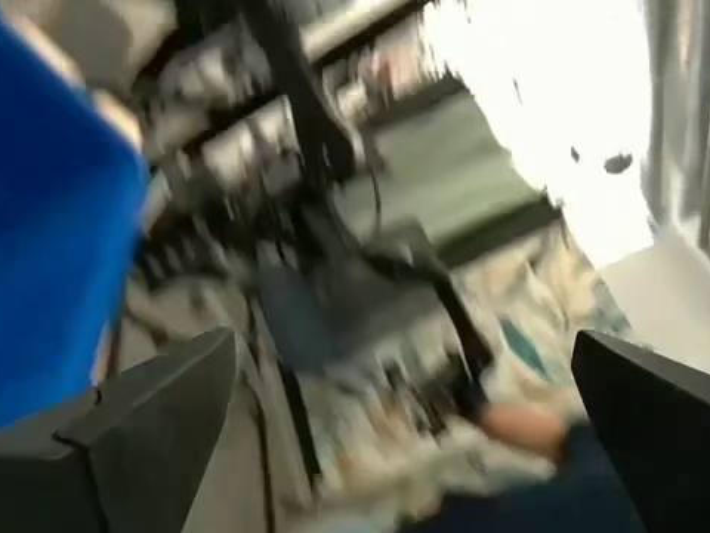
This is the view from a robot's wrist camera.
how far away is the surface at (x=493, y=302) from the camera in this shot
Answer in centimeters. approx. 206.7 cm
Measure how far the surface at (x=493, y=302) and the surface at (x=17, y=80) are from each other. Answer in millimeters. approx. 1880 mm
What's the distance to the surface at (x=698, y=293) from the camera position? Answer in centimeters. approx. 204.4 cm
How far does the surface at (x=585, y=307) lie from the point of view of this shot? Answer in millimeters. approx. 1924 mm
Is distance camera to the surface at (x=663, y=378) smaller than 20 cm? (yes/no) yes
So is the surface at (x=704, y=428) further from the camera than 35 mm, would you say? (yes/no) yes
